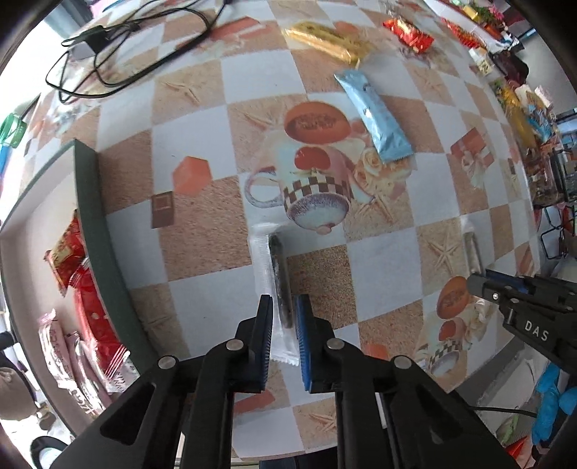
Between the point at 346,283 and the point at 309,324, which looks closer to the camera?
the point at 309,324

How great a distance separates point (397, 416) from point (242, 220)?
129mm

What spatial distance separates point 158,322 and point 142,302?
19 millimetres

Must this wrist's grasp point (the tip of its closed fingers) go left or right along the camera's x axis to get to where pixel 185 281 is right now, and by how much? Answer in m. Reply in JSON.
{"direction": "left", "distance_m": 0.065}

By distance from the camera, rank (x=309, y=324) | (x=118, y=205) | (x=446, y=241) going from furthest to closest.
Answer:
(x=446, y=241) → (x=118, y=205) → (x=309, y=324)

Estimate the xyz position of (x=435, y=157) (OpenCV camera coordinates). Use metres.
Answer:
(0.134, -0.078, 0.152)

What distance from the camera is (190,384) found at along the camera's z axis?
0.060 meters

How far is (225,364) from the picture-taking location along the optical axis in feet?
0.207

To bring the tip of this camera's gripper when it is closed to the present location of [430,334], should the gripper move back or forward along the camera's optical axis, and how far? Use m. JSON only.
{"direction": "forward", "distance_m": 0.025}

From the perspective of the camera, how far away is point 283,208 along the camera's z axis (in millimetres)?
141

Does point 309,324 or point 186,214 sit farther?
point 186,214

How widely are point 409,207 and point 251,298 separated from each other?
134mm

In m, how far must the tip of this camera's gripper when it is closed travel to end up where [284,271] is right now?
0.020

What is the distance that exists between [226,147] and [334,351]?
136 millimetres

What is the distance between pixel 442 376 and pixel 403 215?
0.591 ft

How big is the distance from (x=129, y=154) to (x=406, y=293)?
24.0 cm

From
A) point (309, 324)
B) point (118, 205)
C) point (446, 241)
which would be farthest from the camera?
point (446, 241)

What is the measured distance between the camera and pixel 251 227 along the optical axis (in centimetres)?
13.9

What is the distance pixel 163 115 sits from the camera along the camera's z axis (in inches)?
5.16

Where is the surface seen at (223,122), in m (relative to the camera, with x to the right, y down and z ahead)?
(-0.043, -0.087, 0.136)

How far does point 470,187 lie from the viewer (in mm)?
157

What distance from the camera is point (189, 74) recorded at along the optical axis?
132 mm

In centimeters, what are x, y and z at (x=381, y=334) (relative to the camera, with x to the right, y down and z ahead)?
(7.5, 6.9, 15.1)

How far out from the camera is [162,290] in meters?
0.134

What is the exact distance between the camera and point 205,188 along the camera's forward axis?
0.445ft

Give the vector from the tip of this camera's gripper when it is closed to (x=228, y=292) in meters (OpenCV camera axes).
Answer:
(-0.035, -0.005, 0.008)
